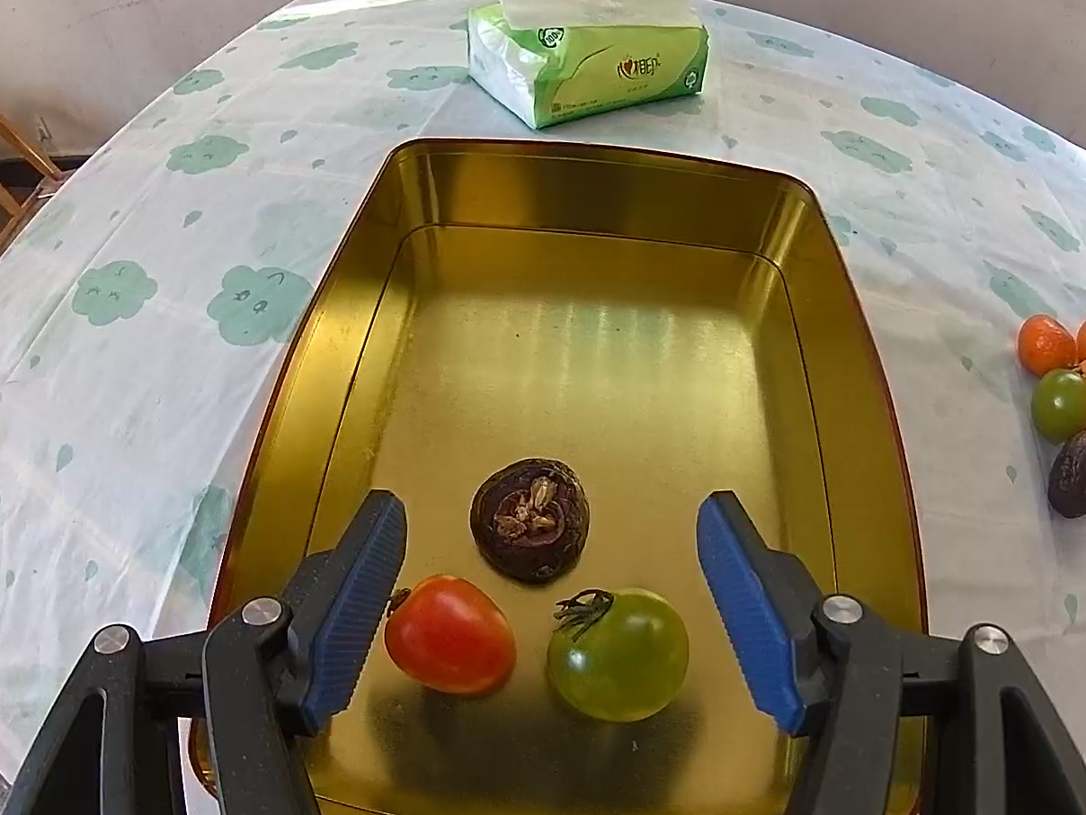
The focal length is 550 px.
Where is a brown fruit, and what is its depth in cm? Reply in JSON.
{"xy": [529, 519], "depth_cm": 15.1}
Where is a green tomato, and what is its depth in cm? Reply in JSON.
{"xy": [620, 656], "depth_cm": 12.1}
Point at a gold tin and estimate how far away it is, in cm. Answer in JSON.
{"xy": [608, 322], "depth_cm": 22.3}
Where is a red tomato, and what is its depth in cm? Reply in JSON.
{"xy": [449, 634], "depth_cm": 12.6}
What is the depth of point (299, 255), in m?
0.24
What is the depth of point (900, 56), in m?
0.62
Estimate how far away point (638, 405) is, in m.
0.20
